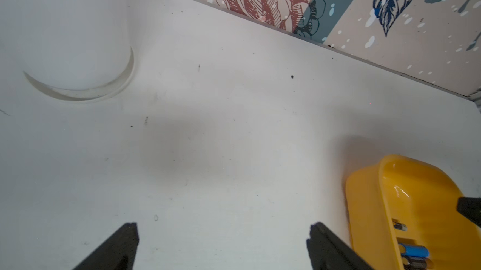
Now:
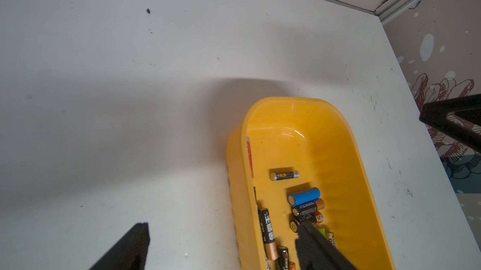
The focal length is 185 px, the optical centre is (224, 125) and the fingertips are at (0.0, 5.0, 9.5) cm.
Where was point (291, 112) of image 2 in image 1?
[403, 171]
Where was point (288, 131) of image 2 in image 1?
[397, 188]
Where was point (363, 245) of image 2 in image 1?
out of view
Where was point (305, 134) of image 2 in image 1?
[410, 194]
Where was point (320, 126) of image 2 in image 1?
[429, 192]
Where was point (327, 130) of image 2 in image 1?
[436, 197]
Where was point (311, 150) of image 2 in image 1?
[415, 211]
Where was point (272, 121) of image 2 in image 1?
[387, 175]
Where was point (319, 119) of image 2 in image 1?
[429, 185]
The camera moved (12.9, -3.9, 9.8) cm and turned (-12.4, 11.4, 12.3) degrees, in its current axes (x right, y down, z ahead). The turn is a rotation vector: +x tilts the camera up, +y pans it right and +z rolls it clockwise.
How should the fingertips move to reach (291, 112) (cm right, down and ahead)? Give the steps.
In image 1: (403, 171)
Lens distortion: small
With the camera's turn undone = (403, 171) rotated by (12.4, -11.4, -12.3) degrees = (342, 97)
Shift in x = 342 − 291 = 51 px
Pixels from centre = 342 − 224 = 118 px
Depth = (focal length × move right − pixels from centre × move ahead) / shift = (185 × 12.9 − 118 × 9.8) / 51 = (2386.5 − 1156.4) / 51 = 1230.1 / 51 = 24.1 cm
Right of the camera = (x − centre x) × depth / focal length = (291 − 224) × 24.1 / 185 = 8.7 cm
Down from the camera = (y − centre y) × depth / focal length = (112 − 125) × 24.1 / 185 = -1.7 cm
From the fingertips = (right, down, depth) − fingertips = (8.7, -1.7, 24.1) − (0.0, 5.0, 9.5) = (8.7, -6.7, 14.6) cm
Between the fingers? no
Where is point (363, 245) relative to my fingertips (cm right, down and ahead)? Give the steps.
In image 1: out of view, so can't triangulate
Depth by eye ≈ 20.9 cm
Right of the camera ≈ 15.8 cm
Down from the camera ≈ 12.8 cm
From the fingertips = (right, down, depth) − fingertips = (15.8, 12.8, 20.9) − (0.0, 5.0, 9.5) = (15.8, 7.8, 11.4) cm
Between the fingers? no
